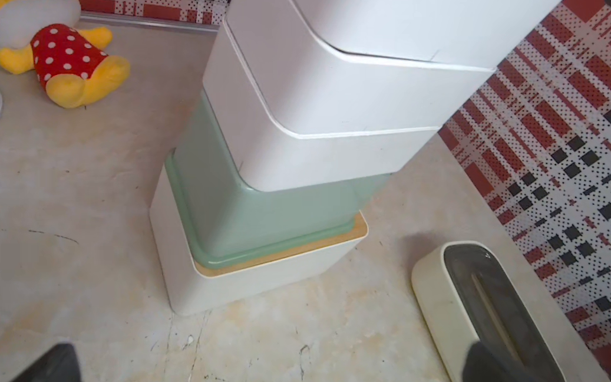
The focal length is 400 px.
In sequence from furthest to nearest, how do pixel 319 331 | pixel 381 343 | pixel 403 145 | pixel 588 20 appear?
pixel 588 20, pixel 381 343, pixel 319 331, pixel 403 145

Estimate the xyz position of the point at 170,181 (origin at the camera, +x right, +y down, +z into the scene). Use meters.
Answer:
(-0.130, -0.010, 0.374)

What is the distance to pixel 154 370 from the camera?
379 millimetres

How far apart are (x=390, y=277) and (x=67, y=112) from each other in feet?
1.548

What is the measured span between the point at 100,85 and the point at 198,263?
0.262 m

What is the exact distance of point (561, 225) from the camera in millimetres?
771

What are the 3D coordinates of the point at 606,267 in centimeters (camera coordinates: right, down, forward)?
(49.8, 11.3, 73.0)

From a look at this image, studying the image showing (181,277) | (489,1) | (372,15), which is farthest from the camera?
(181,277)

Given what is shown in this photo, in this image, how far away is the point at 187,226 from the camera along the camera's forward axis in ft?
1.169

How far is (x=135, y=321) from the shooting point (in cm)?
39.0

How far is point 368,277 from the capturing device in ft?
1.836

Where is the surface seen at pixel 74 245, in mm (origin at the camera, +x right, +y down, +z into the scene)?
(-236, 51, 395)

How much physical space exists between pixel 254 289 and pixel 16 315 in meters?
0.222

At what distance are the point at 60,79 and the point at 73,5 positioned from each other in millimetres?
116

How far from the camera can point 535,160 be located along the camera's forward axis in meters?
0.783

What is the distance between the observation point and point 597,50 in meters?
0.683

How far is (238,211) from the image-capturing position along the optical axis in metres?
0.306

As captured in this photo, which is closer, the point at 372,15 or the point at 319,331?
the point at 372,15

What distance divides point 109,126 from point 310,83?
1.198 ft

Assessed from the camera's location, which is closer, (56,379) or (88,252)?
(56,379)

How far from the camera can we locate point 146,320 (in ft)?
1.296

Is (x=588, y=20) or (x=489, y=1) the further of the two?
(x=588, y=20)

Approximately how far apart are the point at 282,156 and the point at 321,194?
3.33 inches
